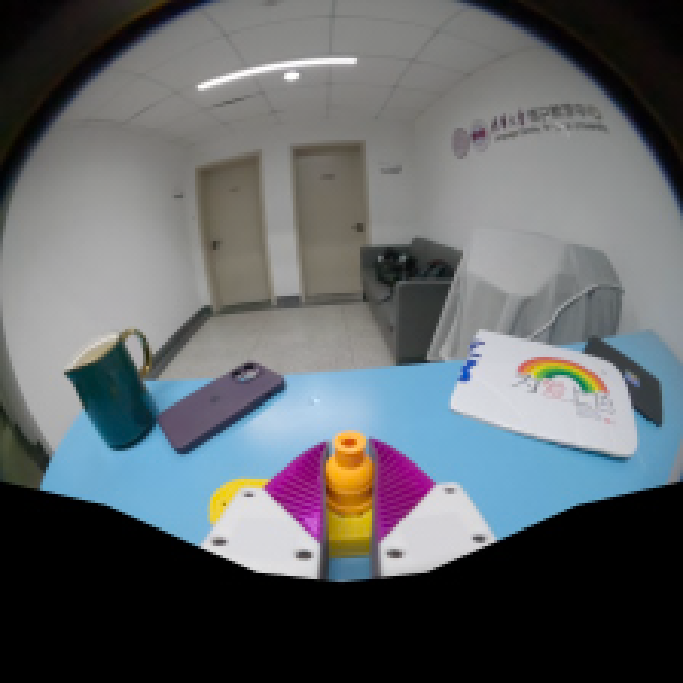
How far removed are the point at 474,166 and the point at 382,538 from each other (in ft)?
7.954

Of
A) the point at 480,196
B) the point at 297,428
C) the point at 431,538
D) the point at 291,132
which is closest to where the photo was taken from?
the point at 431,538

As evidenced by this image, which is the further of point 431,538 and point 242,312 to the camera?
point 242,312

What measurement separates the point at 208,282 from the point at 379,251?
2218 mm

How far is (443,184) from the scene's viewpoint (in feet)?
7.303

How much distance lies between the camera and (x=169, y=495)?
0.173 meters

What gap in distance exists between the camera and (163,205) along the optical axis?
2179 mm

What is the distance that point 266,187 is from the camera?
2.813 m

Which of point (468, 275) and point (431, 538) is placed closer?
point (431, 538)

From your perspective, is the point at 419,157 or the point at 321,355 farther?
the point at 419,157

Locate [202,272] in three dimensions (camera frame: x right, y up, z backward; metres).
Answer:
(-1.839, 0.897, -3.104)

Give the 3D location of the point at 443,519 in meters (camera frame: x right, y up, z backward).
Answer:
(0.035, -0.062, -0.072)

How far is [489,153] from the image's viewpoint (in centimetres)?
138.5

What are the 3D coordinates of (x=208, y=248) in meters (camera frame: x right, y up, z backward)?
(-1.788, 1.240, -3.113)

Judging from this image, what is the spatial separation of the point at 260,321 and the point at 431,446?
111.22 inches

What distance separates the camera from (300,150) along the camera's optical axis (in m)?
2.715

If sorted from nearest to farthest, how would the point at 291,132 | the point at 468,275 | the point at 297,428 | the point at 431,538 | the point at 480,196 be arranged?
the point at 431,538, the point at 297,428, the point at 468,275, the point at 480,196, the point at 291,132

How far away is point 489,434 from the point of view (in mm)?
231

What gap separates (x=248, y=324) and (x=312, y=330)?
789 millimetres

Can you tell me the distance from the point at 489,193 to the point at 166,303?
3.185 metres

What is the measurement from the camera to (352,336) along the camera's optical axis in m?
2.374

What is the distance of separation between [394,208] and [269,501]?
3523 millimetres

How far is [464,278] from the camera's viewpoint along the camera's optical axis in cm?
88.7
